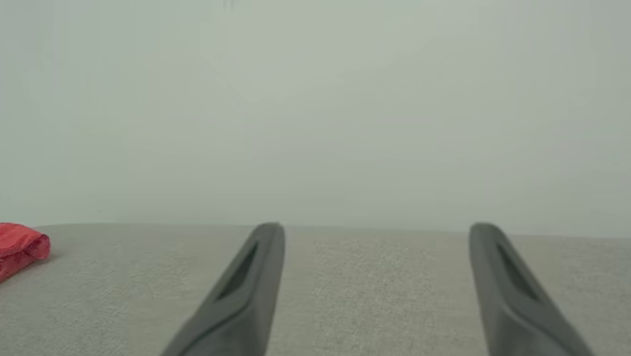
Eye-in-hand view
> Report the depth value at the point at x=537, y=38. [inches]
21.2 in
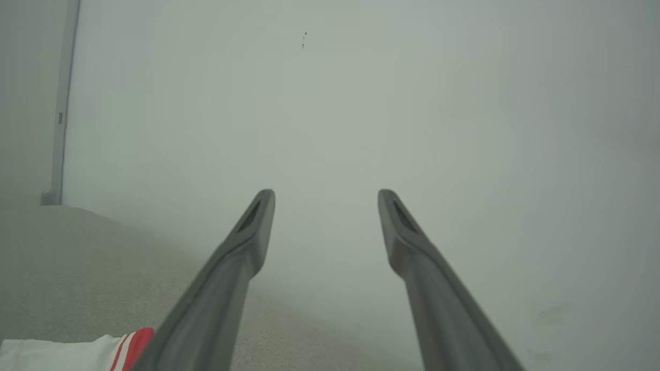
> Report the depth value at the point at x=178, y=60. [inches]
26.6 in
